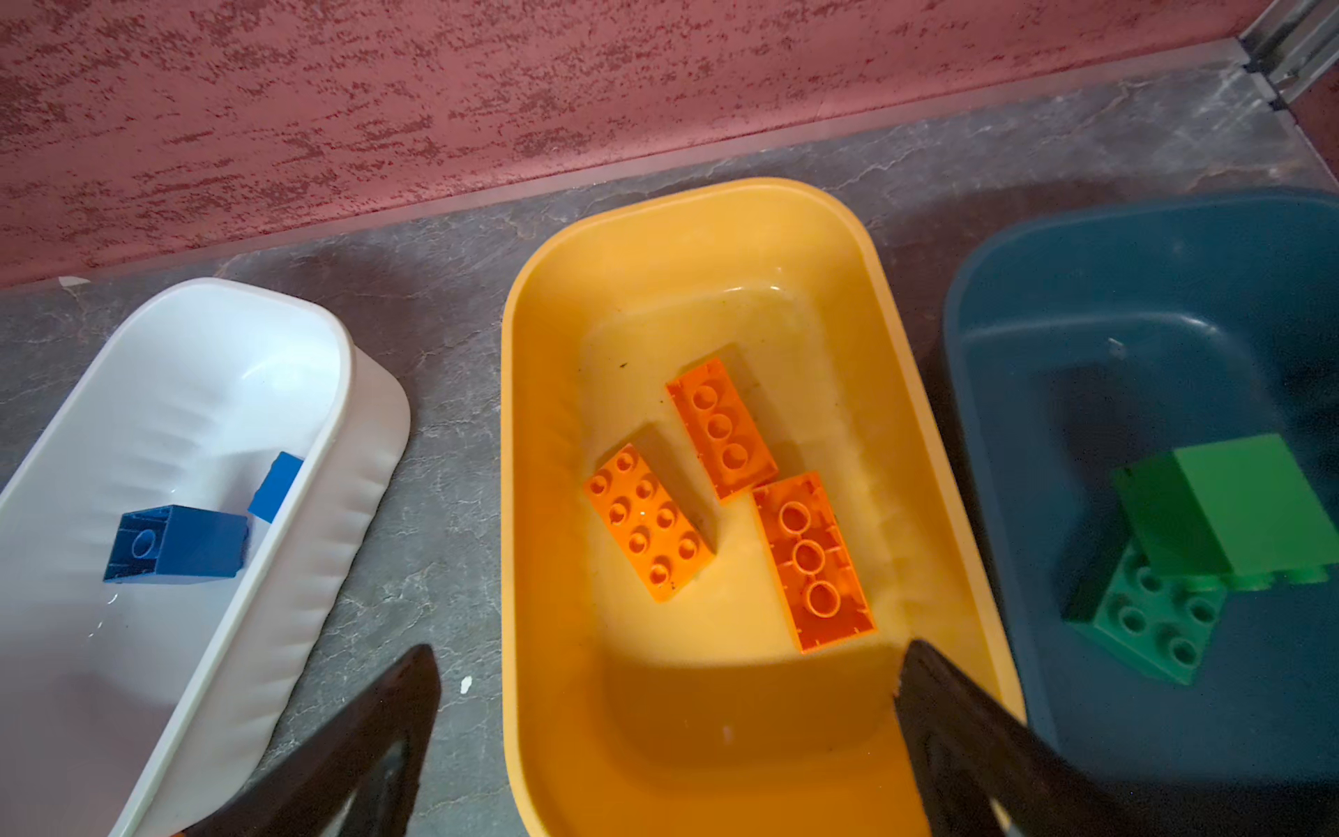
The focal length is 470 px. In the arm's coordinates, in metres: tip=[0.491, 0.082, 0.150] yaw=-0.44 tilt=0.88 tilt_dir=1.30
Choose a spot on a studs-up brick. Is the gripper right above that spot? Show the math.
Studs-up brick: pixel (662, 545)
Going straight down, the gripper lands at: (715, 641)
Gap right in the picture ≈ -0.020 m
Gap up in the picture ≈ 0.038 m
Picture right, in the arm's axes = (cos(yaw), sin(yaw)) = (cos(-0.44), sin(-0.44)) = (0.905, -0.426)
Picture up, in the arm's axes = (-sin(yaw), cos(yaw)) = (0.426, 0.905)
Move = gap right · picture right + gap up · picture up = -0.020 · (0.905, -0.426) + 0.038 · (0.426, 0.905) = (-0.002, 0.043) m
Goal = tip + move = (0.491, 0.082) + (-0.002, 0.043) = (0.489, 0.125) m
Distance to move = √((-0.002)² + 0.043²) = 0.043 m
Lined up (within 0.02 m)? 0.043 ≥ 0.02, so no
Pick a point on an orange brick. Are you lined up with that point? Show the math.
Orange brick: pixel (820, 591)
Going straight down, the gripper lands at: (715, 641)
Gap right in the picture ≈ 0.047 m
Gap up in the picture ≈ 0.019 m
Picture right, in the arm's axes = (cos(yaw), sin(yaw)) = (cos(-0.44), sin(-0.44)) = (0.905, -0.426)
Picture up, in the arm's axes = (-sin(yaw), cos(yaw)) = (0.426, 0.905)
Move = gap right · picture right + gap up · picture up = 0.047 · (0.905, -0.426) + 0.019 · (0.426, 0.905) = (0.051, -0.003) m
Goal = tip + move = (0.491, 0.082) + (0.051, -0.003) = (0.542, 0.079) m
Distance to move = √(0.051² + (-0.003)²) = 0.051 m
Lined up (within 0.02 m)? 0.051 ≥ 0.02, so no
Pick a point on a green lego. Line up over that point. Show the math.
Green lego: pixel (1132, 612)
Going straight down, the gripper lands at: (715, 641)
Gap right in the picture ≈ 0.157 m
Gap up in the picture ≈ 0.010 m
Picture right, in the arm's axes = (cos(yaw), sin(yaw)) = (cos(-0.44), sin(-0.44)) = (0.905, -0.426)
Picture up, in the arm's axes = (-sin(yaw), cos(yaw)) = (0.426, 0.905)
Move = gap right · picture right + gap up · picture up = 0.157 · (0.905, -0.426) + 0.010 · (0.426, 0.905) = (0.146, -0.058) m
Goal = tip + move = (0.491, 0.082) + (0.146, -0.058) = (0.637, 0.024) m
Distance to move = √(0.146² + (-0.058)²) = 0.157 m
Lined up to begin with (within 0.02 m)? 0.157 ≥ 0.02, so no
